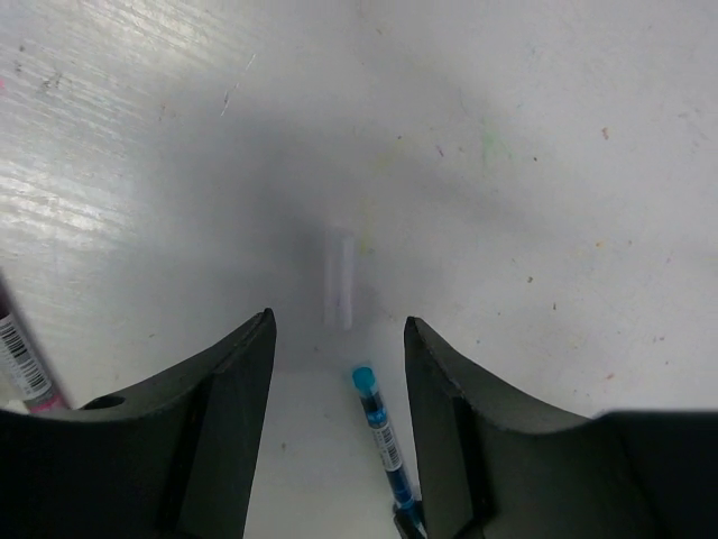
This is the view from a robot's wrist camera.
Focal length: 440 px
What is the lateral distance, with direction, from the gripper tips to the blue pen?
right by 9 mm
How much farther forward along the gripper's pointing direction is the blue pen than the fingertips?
9 mm
